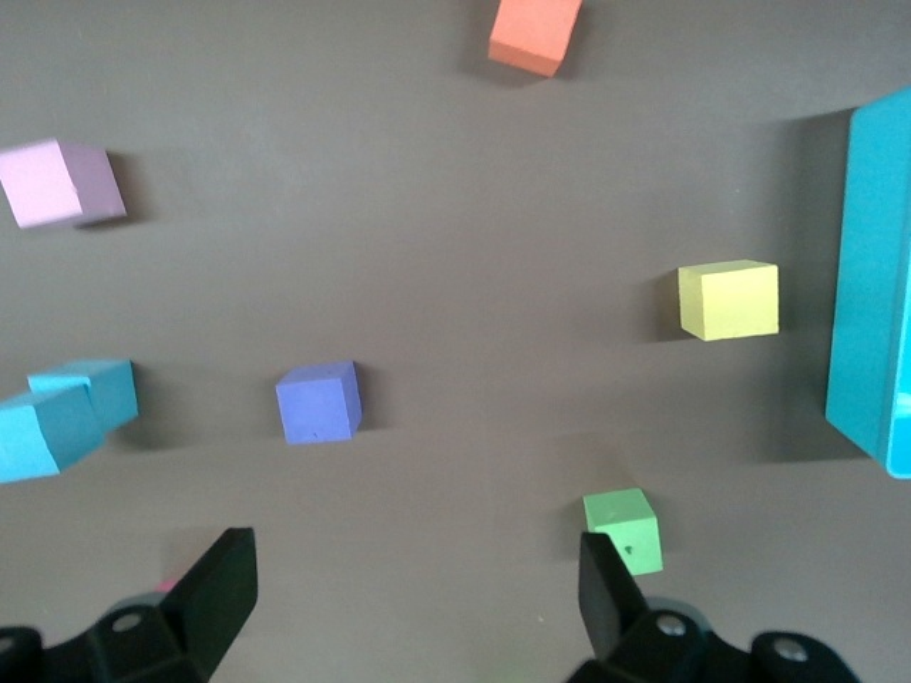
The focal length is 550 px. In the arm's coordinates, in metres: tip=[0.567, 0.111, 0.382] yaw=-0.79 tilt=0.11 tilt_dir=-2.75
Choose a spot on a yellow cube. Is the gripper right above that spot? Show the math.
Yellow cube: pixel (729, 299)
Going straight down, the gripper lands at: (459, 319)
Offset right in the picture ~ 0.233 m
Offset up in the picture ~ 0.027 m
Picture right, in the arm's axes = (cos(yaw), sin(yaw)) = (cos(-0.79), sin(-0.79)) = (0.704, -0.710)
Picture up, in the arm's axes = (-sin(yaw), cos(yaw)) = (0.710, 0.704)
Move = offset right * picture right + offset up * picture up = 0.233 * (0.704, -0.710) + 0.027 * (0.710, 0.704) = (0.183, -0.146) m
New position = tip + move = (0.567, 0.111) + (0.183, -0.146) = (0.750, -0.035) m
Length of the move = sqrt(0.183**2 + (-0.146)**2) = 0.234 m
Lined up (within 0.02 m)? 0.234 >= 0.02, so no
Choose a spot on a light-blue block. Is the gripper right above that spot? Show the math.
Light-blue block: pixel (49, 427)
Going straight down, the gripper lands at: (459, 319)
Offset right in the picture ~ -0.343 m
Offset up in the picture ~ -0.069 m
Picture right, in the arm's axes = (cos(yaw), sin(yaw)) = (cos(-0.79), sin(-0.79)) = (0.704, -0.710)
Picture up, in the arm's axes = (-sin(yaw), cos(yaw)) = (0.710, 0.704)
Move = offset right * picture right + offset up * picture up = -0.343 * (0.704, -0.710) + (-0.069) * (0.710, 0.704) = (-0.290, 0.195) m
New position = tip + move = (0.567, 0.111) + (-0.290, 0.195) = (0.277, 0.306) m
Length of the move = sqrt((-0.290)**2 + 0.195**2) = 0.349 m
Lined up (within 0.02 m)? 0.349 >= 0.02, so no
